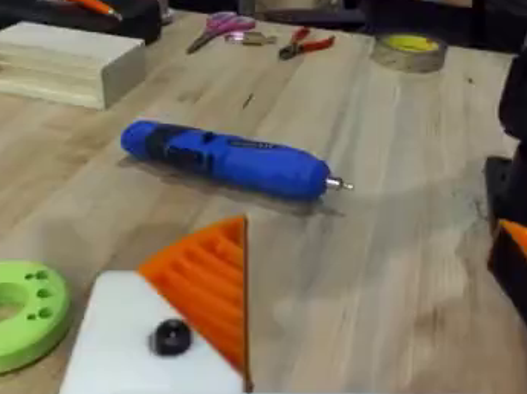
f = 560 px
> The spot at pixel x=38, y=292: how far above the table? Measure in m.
Around 0.019 m
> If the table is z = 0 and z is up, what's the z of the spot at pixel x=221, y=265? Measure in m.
Around 0.190 m
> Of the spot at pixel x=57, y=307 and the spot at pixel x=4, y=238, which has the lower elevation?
The spot at pixel x=4, y=238
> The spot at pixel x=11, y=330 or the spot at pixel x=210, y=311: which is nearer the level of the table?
The spot at pixel x=11, y=330
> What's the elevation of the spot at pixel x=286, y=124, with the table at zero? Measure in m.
Around 0.000 m
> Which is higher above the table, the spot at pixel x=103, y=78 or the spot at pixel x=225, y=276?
The spot at pixel x=225, y=276
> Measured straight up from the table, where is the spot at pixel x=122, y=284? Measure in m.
Around 0.195 m
